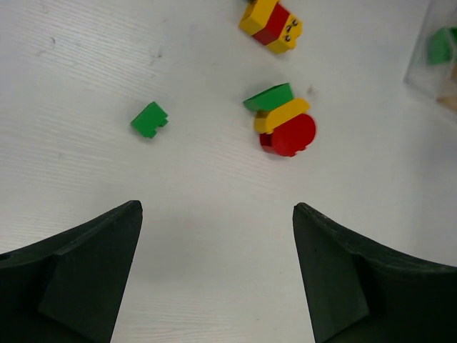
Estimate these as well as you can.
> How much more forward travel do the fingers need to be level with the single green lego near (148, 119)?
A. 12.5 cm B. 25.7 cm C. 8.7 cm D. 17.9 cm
A.
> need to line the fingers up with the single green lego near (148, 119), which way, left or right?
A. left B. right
A.
